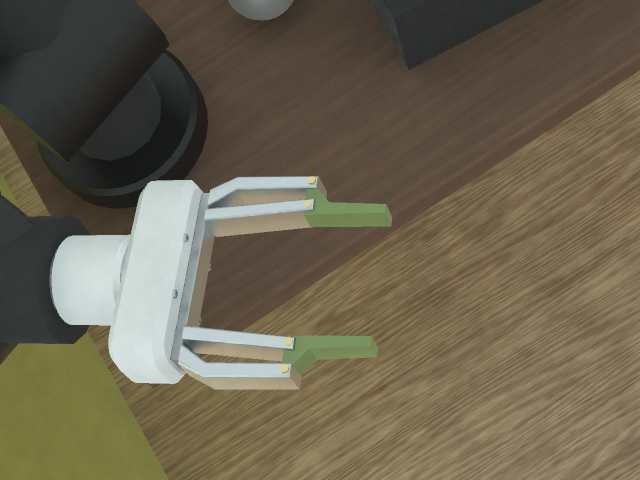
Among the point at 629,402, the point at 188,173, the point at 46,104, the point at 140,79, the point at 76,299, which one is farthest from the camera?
the point at 629,402

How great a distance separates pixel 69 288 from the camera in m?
0.663

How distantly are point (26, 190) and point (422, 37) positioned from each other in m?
1.006

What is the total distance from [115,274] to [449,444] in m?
0.915

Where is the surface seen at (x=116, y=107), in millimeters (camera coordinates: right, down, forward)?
(-139, -91, 818)

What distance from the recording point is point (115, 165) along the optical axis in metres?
0.875

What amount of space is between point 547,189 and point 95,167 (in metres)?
0.837

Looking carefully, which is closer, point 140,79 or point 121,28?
point 121,28

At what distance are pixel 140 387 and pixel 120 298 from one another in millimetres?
977

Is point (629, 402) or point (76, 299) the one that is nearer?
point (76, 299)

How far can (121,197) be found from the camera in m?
0.877

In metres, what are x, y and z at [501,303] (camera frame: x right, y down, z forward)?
(0.234, 0.082, 1.539)

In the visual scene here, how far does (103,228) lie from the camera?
901mm

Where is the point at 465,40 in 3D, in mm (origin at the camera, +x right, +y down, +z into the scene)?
(108, -148, 888)

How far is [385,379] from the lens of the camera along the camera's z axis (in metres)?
1.538

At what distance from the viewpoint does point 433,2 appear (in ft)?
2.690

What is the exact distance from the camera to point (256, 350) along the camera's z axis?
63.4cm

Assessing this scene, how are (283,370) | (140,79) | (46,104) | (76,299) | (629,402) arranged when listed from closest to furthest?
1. (283,370)
2. (76,299)
3. (46,104)
4. (140,79)
5. (629,402)

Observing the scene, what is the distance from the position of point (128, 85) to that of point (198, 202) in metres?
0.153

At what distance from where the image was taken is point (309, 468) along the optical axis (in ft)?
4.993

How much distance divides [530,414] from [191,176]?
0.738 metres

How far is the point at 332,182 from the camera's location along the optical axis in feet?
2.873

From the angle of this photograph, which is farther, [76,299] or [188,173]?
[188,173]
